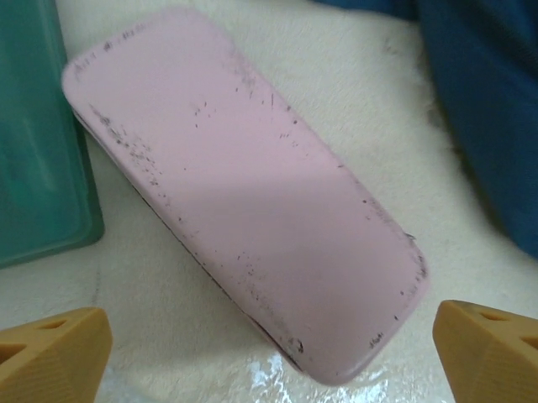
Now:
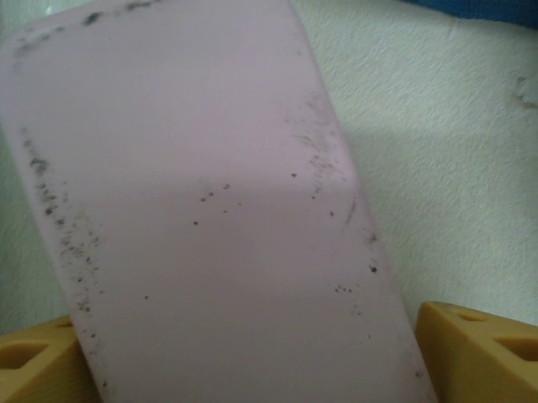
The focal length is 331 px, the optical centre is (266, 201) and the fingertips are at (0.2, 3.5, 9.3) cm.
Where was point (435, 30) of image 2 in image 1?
[336, 16]
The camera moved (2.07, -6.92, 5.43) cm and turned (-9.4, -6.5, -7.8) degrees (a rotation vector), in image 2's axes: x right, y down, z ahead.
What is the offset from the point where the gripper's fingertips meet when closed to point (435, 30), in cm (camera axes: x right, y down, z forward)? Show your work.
Match in image 1: (336, 16)
Lens distortion: small
With the camera's turn undone = (336, 16) rotated by (9.4, 6.5, 7.8) degrees = (420, -56)
Parallax in y = -56 − 30 = -86 px
Pixels from centre = -56 − 201 = -257 px
Depth = (focal length × move down − pixels from centre × move ahead) / parallax = (331 × (-6.92) − (-257) × 5.43) / (-86) = (-2290.52 − (-1395.51)) / (-86) = -895.01 / (-86) = 10.4 cm
Right of the camera ≈ 5.5 cm
Down from the camera ≈ -5.5 cm
Offset = (right, down, depth) − fingertips = (5.5, -5.5, 10.4) − (0.2, 3.5, 9.3) = (5.3, -9.0, 1.1) cm
Would the fingertips close on that exact spot? no
